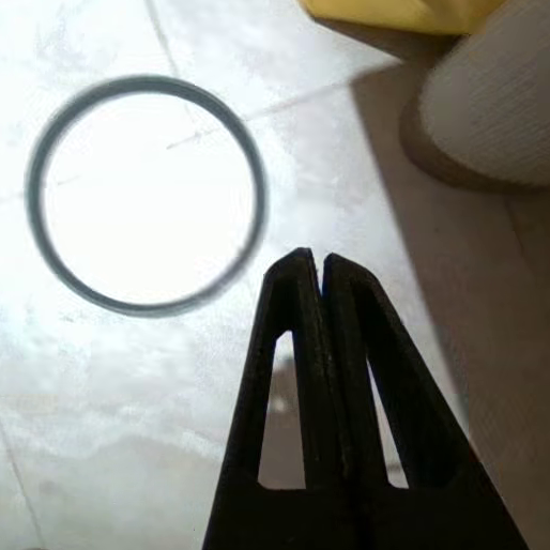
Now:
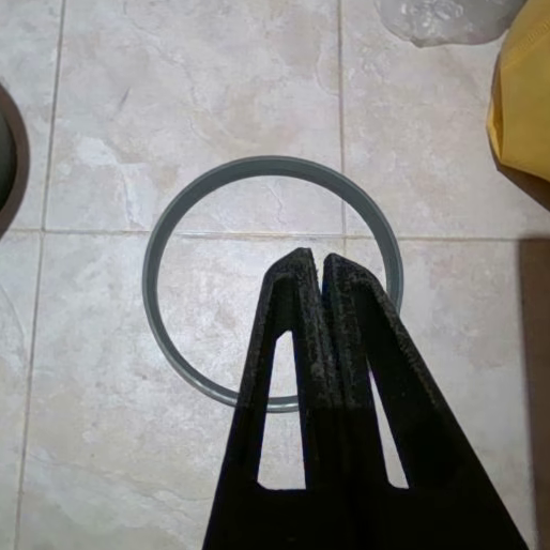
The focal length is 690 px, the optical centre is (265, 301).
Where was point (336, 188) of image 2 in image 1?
[174, 91]
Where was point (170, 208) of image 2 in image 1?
[32, 162]
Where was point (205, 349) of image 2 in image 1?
[112, 275]
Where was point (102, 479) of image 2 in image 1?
[71, 415]
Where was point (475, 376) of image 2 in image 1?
[348, 216]
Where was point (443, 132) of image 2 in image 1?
[253, 1]
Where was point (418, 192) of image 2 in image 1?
[249, 67]
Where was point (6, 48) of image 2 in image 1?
out of view
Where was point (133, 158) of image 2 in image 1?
out of view
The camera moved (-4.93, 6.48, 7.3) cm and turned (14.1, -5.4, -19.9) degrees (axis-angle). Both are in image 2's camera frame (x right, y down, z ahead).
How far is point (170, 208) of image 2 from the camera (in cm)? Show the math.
In image 1: (32, 162)
Lens distortion: small
With the camera's turn undone = (32, 162) rotated by (-14.1, 5.4, 19.9) degrees = (136, 276)
Shift in y = 276 - 208 = 68 px
Pixels from centre = 276 - 301 = -25 px
Depth = (focal length * move down - pixels from centre * move ahead) / shift = (690 * 6.48 - (-25) * 7.3) / 68 = (4471.2 - (-182.5)) / 68 = 4653.7 / 68 = 68.4 cm
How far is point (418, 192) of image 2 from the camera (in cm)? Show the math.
In image 1: (249, 67)
Lens distortion: small
With the camera's turn undone = (249, 67) rotated by (-14.1, 5.4, 19.9) degrees = (361, 260)
Shift in y = 260 - 192 = 68 px
Pixels from centre = 260 - 301 = -41 px
Depth = (focal length * move down - pixels from centre * move ahead) / shift = (690 * 6.48 - (-41) * 7.3) / 68 = (4471.2 - (-299.3)) / 68 = 4770.5 / 68 = 70.2 cm
